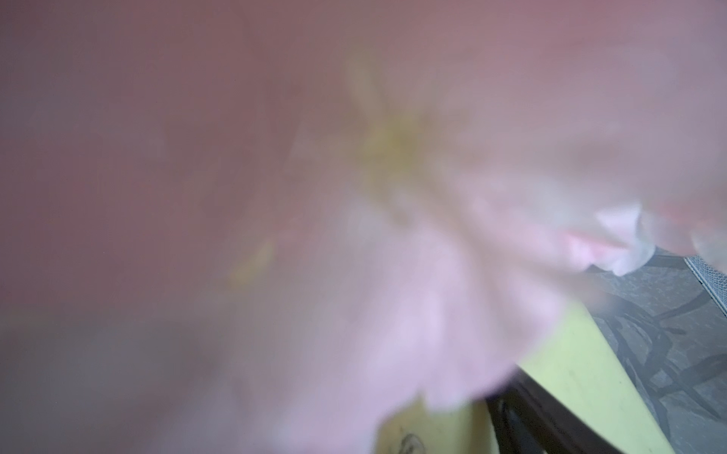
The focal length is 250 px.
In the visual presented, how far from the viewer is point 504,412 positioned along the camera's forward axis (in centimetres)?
8.1

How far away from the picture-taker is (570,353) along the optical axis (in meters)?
0.126

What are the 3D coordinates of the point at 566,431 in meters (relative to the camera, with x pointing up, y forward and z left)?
(-0.045, 0.059, -0.048)

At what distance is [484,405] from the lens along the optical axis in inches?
3.33

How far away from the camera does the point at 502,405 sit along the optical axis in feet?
0.266

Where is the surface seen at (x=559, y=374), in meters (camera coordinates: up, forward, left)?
(-0.064, 0.116, -0.090)

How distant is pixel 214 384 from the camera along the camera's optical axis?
0.259ft

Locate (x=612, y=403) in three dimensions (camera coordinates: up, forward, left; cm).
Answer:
(-8.4, 12.8, -12.6)

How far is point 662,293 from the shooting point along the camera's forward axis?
21.23 inches

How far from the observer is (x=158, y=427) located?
62 mm

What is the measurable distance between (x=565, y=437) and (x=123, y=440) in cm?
10.1

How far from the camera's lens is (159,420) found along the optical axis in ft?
0.196

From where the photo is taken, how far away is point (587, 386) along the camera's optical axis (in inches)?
4.84
